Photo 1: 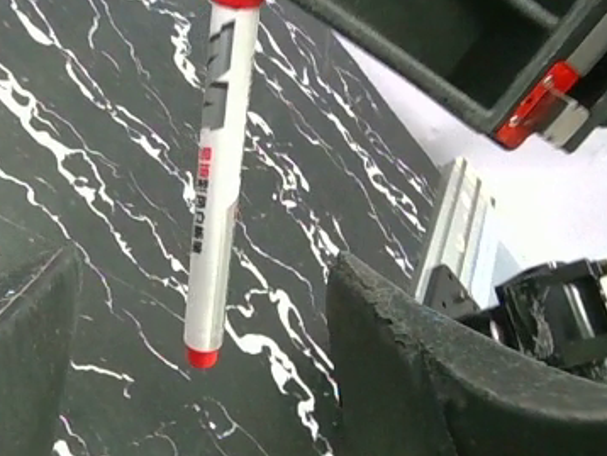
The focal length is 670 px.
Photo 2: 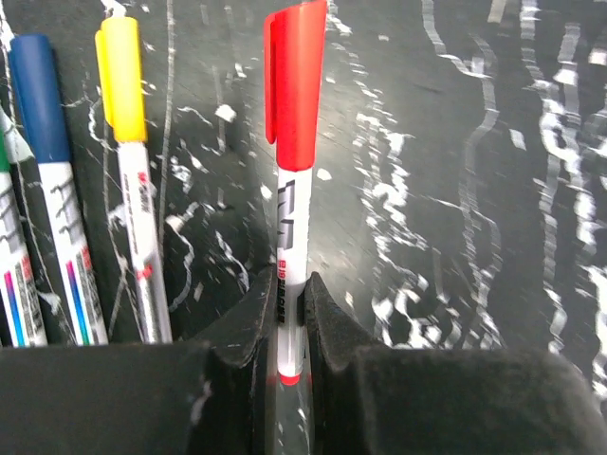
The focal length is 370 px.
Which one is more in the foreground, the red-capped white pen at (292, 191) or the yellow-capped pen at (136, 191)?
The red-capped white pen, it seems.
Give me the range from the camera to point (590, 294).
0.216 m or so.
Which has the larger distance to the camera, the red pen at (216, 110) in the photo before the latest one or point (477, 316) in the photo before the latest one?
The more distant is point (477, 316) in the photo before the latest one.
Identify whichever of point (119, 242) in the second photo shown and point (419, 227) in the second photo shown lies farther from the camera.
My answer is point (419, 227) in the second photo shown.
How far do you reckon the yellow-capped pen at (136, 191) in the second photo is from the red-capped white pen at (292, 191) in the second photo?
Straight line: 0.066 m.
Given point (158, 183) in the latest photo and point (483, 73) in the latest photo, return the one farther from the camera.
It would be point (483, 73) in the latest photo.
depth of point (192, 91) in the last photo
The depth is 0.145 m.
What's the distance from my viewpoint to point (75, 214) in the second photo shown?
Estimated at 0.137 m.
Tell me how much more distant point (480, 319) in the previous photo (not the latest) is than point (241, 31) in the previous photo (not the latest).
The gap is 0.415 m.
